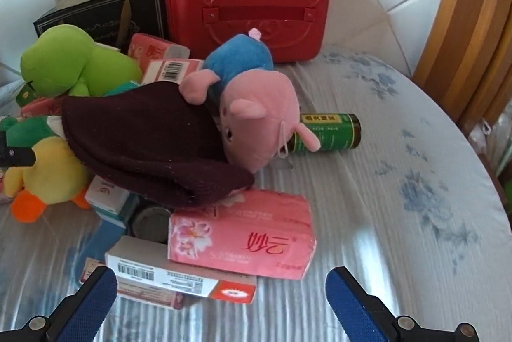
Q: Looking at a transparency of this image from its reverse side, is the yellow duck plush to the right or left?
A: right
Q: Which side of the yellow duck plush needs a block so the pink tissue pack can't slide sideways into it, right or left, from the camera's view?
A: right
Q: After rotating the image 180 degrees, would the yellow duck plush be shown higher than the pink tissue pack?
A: no
